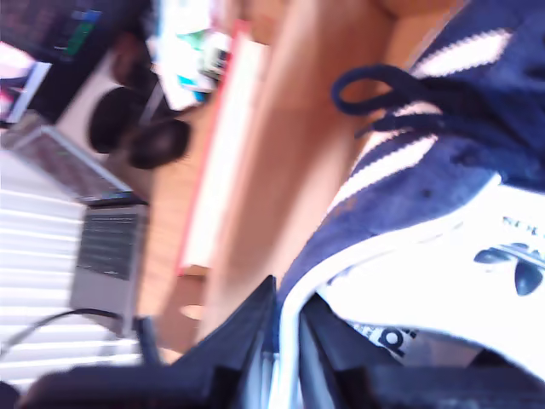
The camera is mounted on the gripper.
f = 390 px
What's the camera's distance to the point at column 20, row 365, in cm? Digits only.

66.4

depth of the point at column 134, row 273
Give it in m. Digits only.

0.649

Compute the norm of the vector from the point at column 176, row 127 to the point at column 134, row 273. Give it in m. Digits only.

0.253

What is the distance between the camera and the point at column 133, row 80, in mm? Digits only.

757

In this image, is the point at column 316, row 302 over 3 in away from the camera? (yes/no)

yes

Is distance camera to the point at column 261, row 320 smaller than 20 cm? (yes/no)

yes

